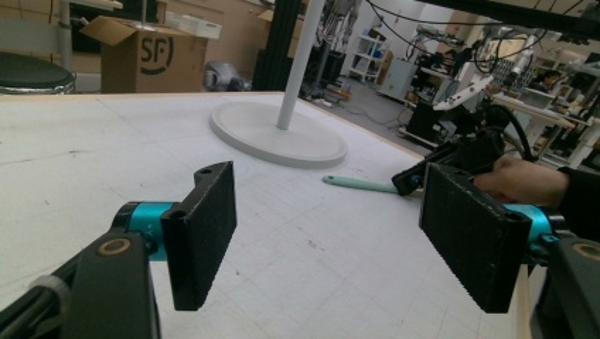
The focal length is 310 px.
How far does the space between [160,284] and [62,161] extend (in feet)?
0.530

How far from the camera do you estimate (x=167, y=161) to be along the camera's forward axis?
1.019 ft

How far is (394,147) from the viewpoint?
0.591 meters

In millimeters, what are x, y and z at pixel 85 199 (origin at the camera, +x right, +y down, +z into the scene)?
(-163, 23, 231)

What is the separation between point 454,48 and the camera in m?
3.970

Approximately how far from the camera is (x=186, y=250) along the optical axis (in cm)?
6.9

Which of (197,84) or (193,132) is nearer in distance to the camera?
(193,132)

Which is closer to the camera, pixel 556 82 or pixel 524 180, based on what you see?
pixel 524 180

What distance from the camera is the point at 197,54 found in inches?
74.55

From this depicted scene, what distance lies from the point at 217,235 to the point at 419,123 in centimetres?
319.2

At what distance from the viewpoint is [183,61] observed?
1.814 meters

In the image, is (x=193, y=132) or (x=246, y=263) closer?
(x=246, y=263)

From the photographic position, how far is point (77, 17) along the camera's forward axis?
6.131 ft

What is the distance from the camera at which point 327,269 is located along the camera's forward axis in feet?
0.786

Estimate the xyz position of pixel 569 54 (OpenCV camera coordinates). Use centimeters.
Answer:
(331.7, -141.7, 376.1)

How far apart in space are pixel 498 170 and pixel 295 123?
0.293 meters

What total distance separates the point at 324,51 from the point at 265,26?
67.8 cm

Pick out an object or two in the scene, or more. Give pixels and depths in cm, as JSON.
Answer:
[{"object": "handle", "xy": [357, 184], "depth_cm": 38.2}, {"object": "cardboard box", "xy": [146, 54], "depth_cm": 158.8}]
